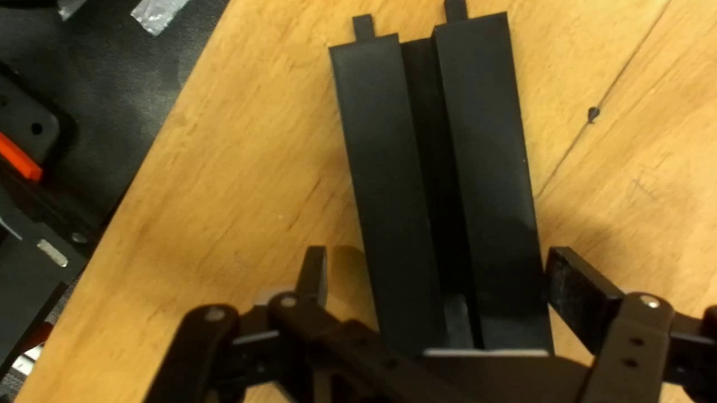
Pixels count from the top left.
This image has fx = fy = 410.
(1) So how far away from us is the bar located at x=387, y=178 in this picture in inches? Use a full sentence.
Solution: In camera coordinates, the bar located at x=387, y=178 has a depth of 6.0 inches.
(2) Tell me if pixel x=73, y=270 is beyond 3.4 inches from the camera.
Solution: yes
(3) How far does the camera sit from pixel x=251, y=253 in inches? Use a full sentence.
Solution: Judging by eye, pixel x=251, y=253 is 6.7 inches from the camera.
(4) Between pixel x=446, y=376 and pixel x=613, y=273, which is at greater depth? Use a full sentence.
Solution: As for pixel x=446, y=376 and pixel x=613, y=273, the farther away is pixel x=613, y=273.
